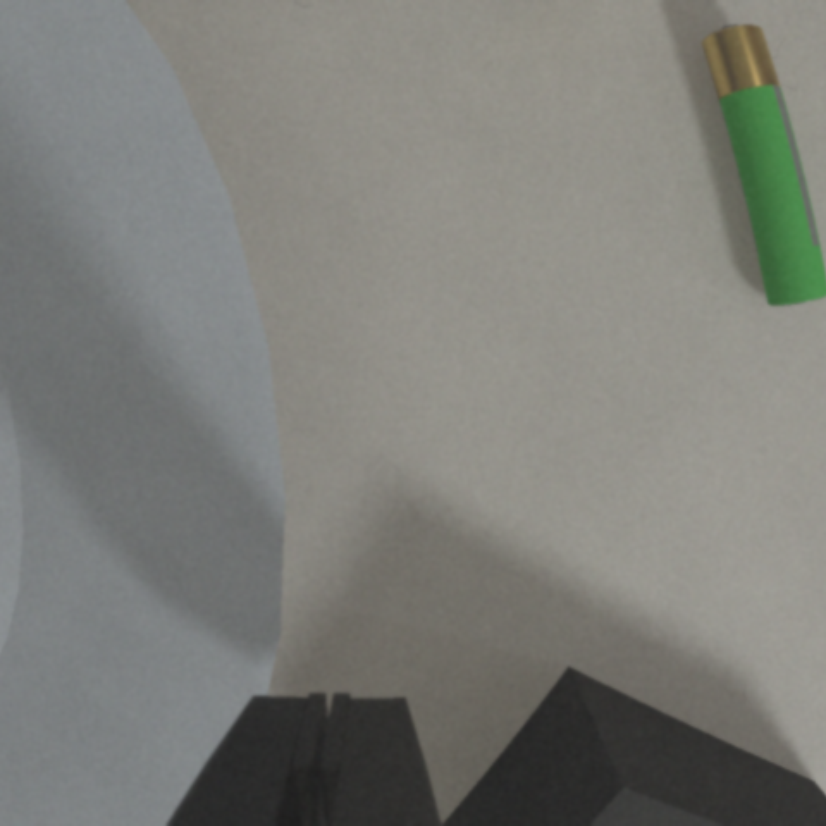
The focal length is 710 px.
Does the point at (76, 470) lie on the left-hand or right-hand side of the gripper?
Pretty sure it's left.

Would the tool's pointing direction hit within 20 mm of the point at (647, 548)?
Nope

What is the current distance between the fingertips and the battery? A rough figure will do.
Distance is 101 mm.

